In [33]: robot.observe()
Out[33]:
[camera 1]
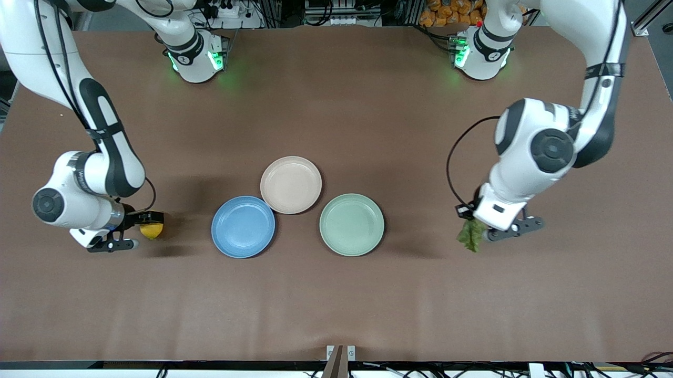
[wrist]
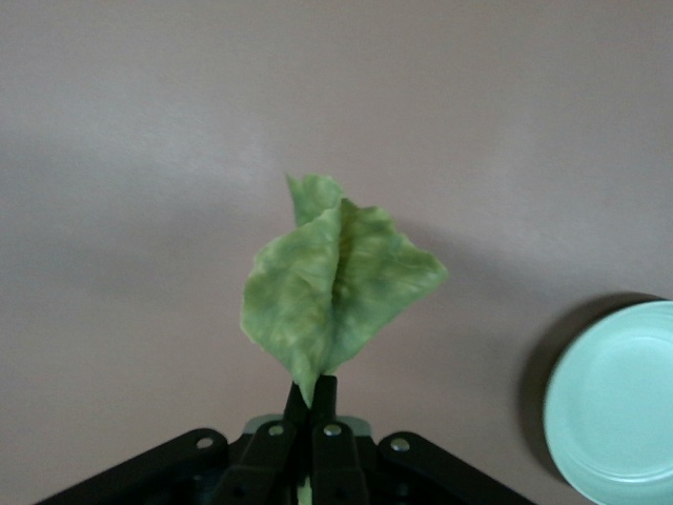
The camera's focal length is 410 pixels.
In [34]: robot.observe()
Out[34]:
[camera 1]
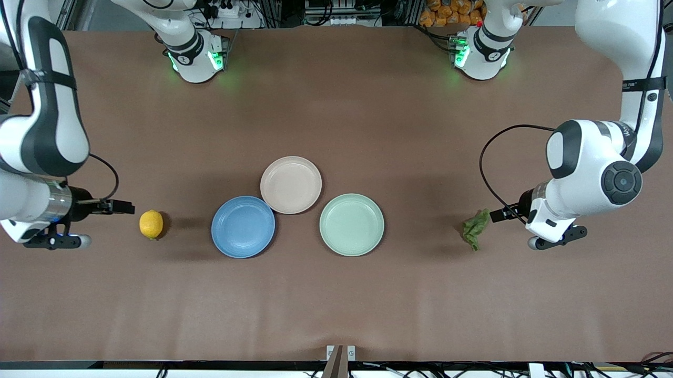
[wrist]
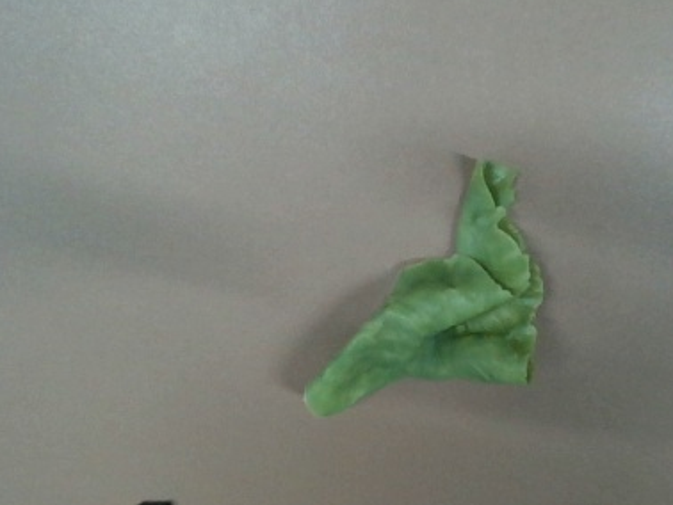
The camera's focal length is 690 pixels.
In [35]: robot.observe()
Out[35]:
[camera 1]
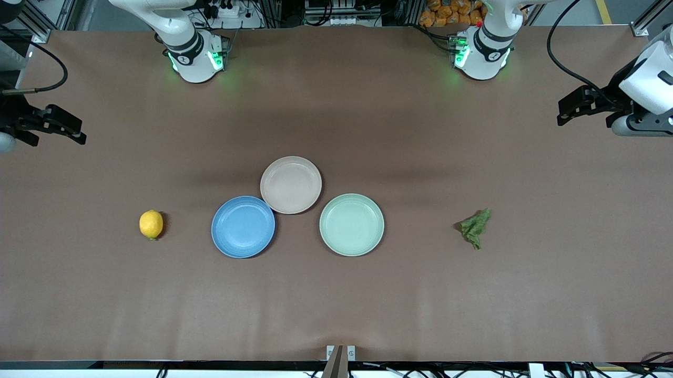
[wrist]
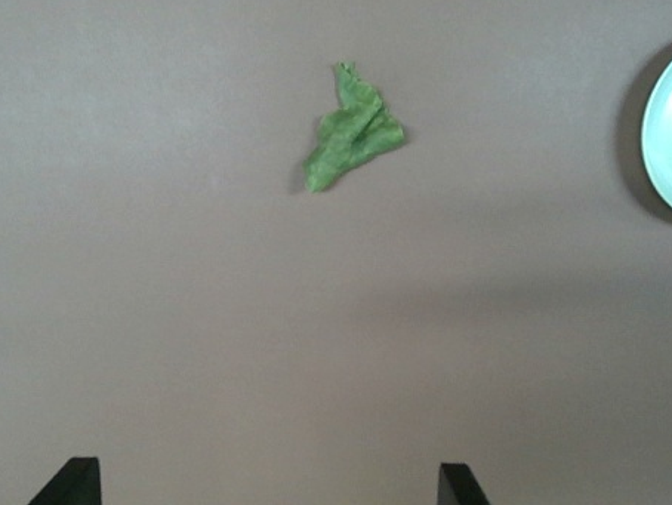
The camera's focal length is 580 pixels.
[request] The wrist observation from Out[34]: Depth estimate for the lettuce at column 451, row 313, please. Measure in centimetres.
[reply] 30.0 cm
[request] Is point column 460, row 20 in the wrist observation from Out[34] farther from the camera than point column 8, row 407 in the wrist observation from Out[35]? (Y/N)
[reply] N
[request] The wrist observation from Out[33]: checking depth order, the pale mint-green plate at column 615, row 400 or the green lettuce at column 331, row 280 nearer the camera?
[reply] The green lettuce
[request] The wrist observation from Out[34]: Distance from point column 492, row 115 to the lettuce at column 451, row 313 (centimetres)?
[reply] 8.9 cm
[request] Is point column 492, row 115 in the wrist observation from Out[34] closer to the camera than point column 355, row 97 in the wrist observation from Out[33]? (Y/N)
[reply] Y
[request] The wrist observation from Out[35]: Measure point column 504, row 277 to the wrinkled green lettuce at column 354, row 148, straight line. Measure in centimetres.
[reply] 21.4 cm
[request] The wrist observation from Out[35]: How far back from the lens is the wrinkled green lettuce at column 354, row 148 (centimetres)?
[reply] 57.8 cm
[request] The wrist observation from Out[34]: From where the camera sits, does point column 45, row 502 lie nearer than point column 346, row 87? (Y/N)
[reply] N
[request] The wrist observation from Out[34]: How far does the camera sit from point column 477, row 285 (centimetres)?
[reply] 29.9 cm
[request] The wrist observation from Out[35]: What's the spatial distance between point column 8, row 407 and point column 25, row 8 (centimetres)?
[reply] 43.1 cm
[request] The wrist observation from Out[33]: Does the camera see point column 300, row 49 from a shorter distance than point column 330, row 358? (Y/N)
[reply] N
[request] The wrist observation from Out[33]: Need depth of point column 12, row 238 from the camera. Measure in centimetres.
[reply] 35.5 cm
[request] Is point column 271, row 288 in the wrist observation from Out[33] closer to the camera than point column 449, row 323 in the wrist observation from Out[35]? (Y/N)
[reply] Y
